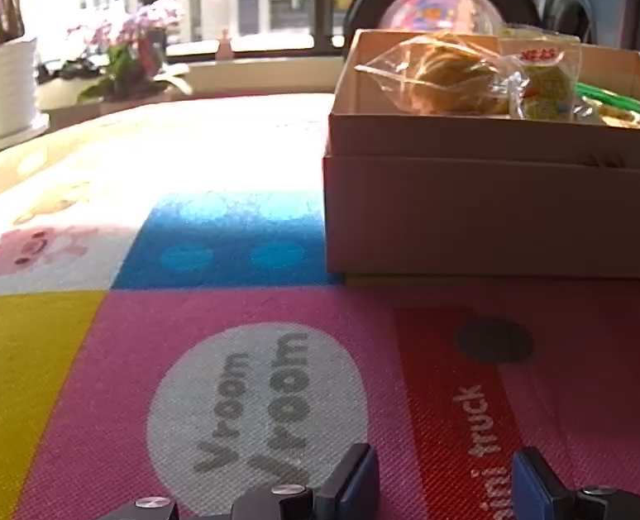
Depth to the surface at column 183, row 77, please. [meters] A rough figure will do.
around 2.4 metres
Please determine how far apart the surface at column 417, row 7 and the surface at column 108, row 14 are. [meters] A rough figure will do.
around 1.1 metres
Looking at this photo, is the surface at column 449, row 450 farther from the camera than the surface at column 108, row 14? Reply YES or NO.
NO
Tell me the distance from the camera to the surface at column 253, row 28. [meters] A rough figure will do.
around 2.4 metres
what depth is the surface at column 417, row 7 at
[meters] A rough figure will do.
around 1.5 metres
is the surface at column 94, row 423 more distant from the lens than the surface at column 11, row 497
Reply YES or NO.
YES
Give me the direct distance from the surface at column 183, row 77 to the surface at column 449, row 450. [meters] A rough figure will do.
around 2.4 metres
